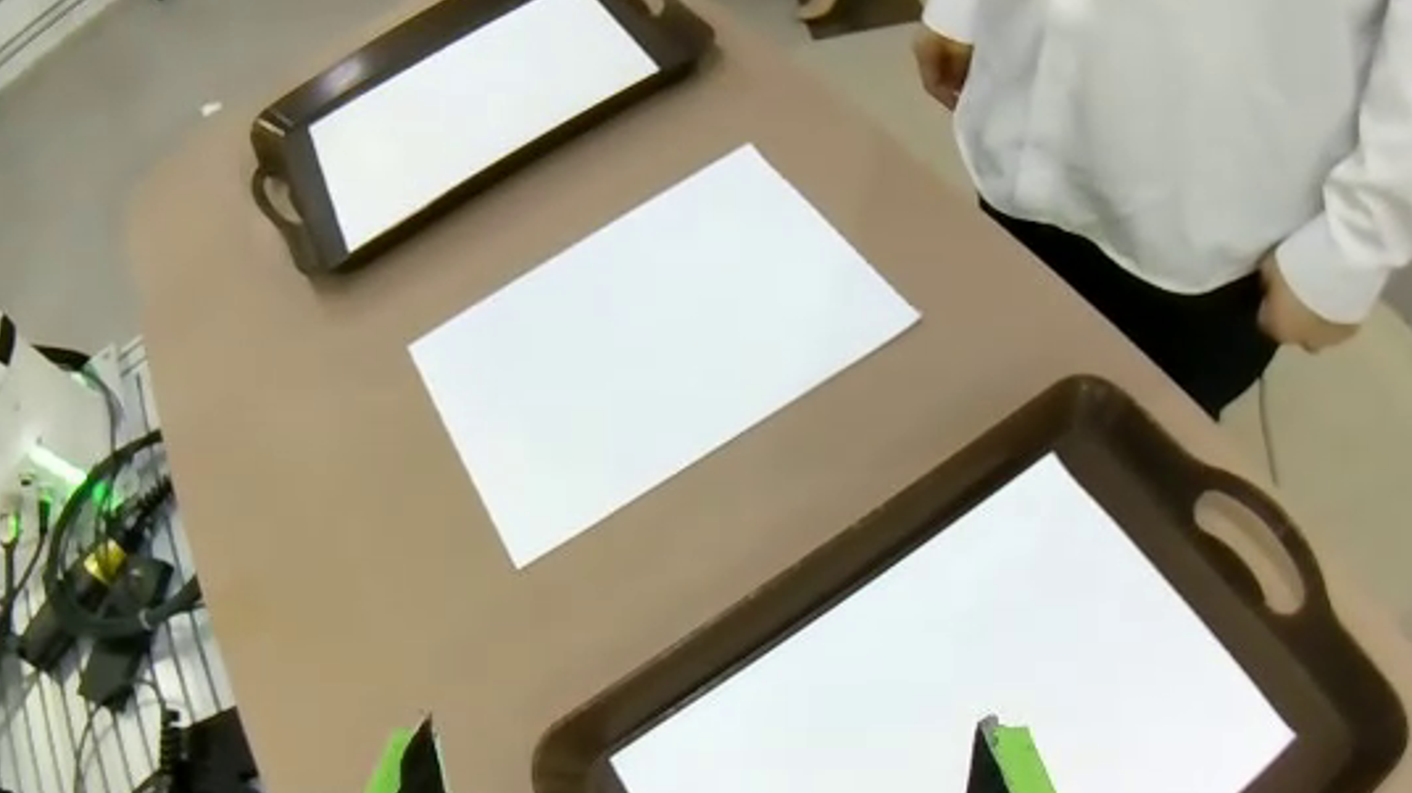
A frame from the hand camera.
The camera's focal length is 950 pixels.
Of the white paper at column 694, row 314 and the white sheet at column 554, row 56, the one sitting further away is the white sheet.
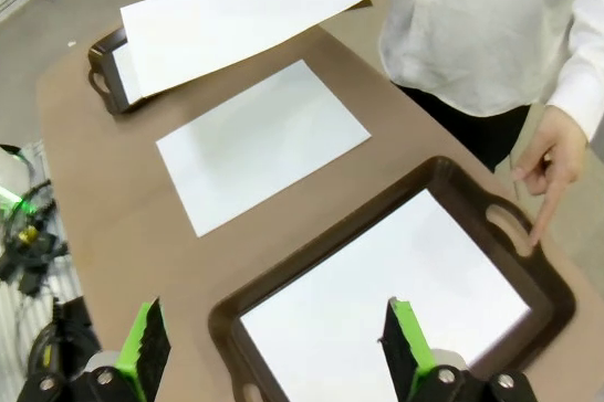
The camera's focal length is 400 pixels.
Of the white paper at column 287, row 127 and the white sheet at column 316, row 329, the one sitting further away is the white paper.
